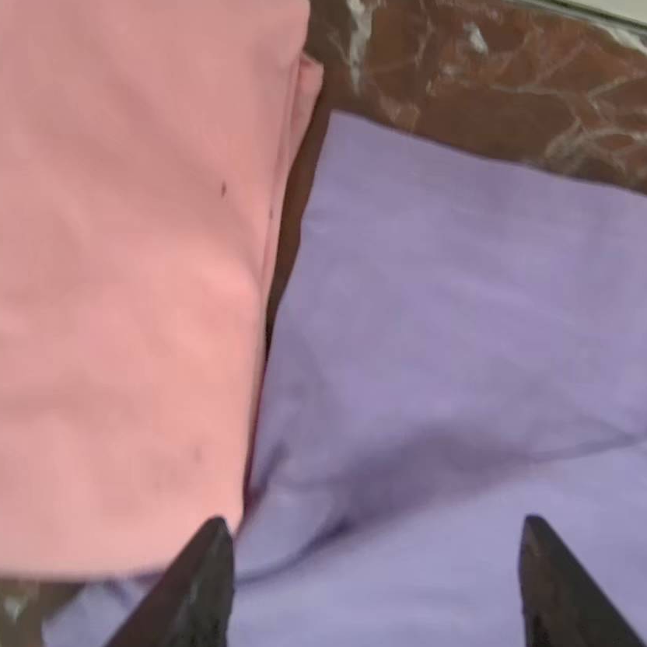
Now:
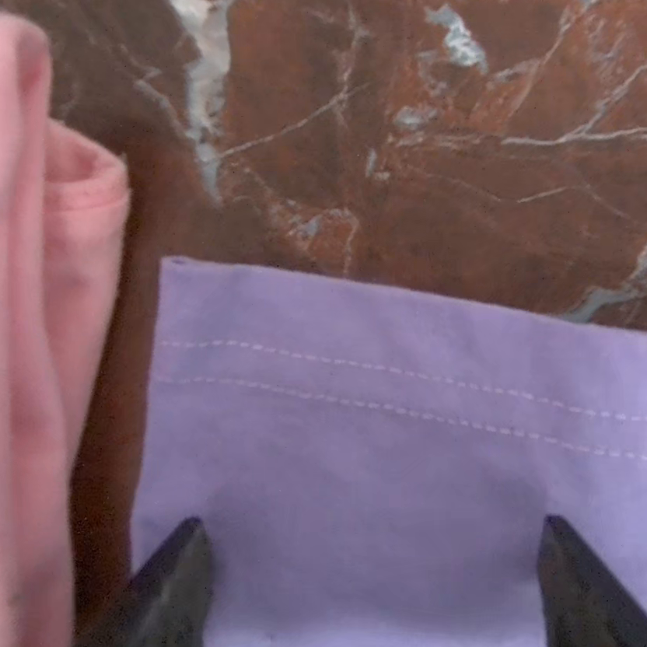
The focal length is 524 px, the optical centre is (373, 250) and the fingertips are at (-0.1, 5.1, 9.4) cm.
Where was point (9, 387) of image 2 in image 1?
[280, 138]
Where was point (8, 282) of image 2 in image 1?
[287, 100]
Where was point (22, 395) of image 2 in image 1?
[282, 148]
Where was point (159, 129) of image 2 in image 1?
[335, 57]
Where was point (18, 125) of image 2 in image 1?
[303, 37]
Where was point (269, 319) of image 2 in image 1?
[375, 144]
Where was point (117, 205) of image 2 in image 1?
[318, 83]
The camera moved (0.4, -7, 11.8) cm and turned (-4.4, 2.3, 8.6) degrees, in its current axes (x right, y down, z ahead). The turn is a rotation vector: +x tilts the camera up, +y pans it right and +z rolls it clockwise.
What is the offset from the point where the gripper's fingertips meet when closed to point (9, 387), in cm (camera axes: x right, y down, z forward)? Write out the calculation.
Same point in image 1: (280, 138)
Lens distortion: small, but non-square pixels can throw off triangulation
Depth by eye: about 7.8 cm
Right of the camera: about -5.4 cm
Down from the camera: about 1.9 cm
From the fingertips = (right, down, depth) - fingertips = (-5.4, 1.9, 7.8) - (-0.1, 5.1, 9.4) = (-5.3, -3.2, -1.6) cm
Between the fingers? no
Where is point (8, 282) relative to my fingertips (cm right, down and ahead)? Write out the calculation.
Same point in image 1: (287, 100)
Lens distortion: small
Without the rotation = (287, 100) rotated by (4.4, -2.3, -8.6) degrees = (238, 71)
Parallax in x = 238 - 8 = 230 px
Pixels from centre = 238 - 373 = -135 px
Depth = (focal length * move right - pixels from centre * move ahead) / parallax = (524 * 0.4 - (-135) * 11.8) / 230 = (209.6 - (-1593)) / 230 = 1802.6 / 230 = 7.8 cm
Right of the camera = (x - centre x) * depth / focal length = (8 - 373) * 7.8 / 524 = -5.4 cm
Down from the camera = (y - centre y) * depth / focal length = (282 - 250) * 7.8 / 524 = 0.5 cm
From the fingertips = (right, down, depth) - fingertips = (-5.4, 0.5, 7.8) - (-0.1, 5.1, 9.4) = (-5.3, -4.6, -1.6) cm
Between the fingers? no
